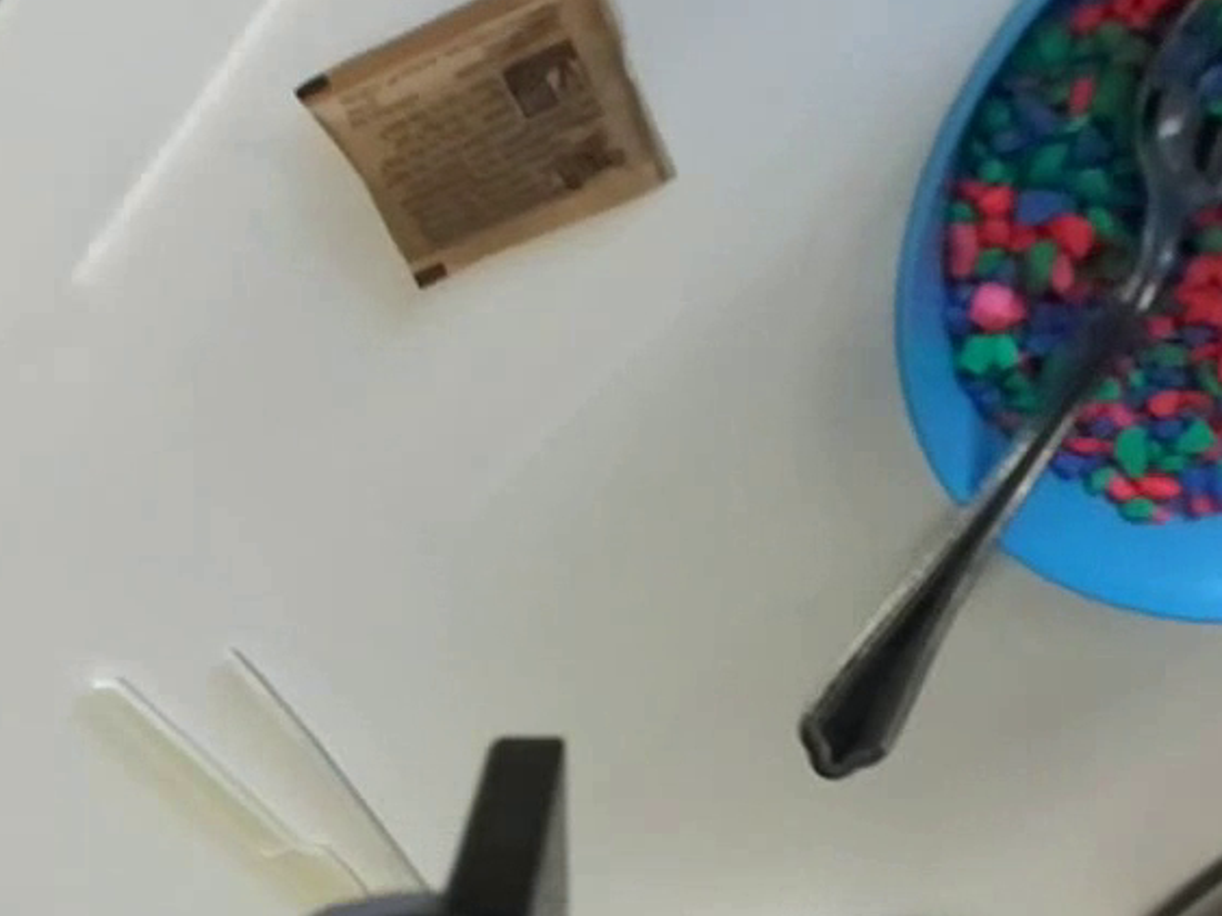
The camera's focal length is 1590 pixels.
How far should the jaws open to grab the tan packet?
5.6cm

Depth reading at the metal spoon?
28.2cm

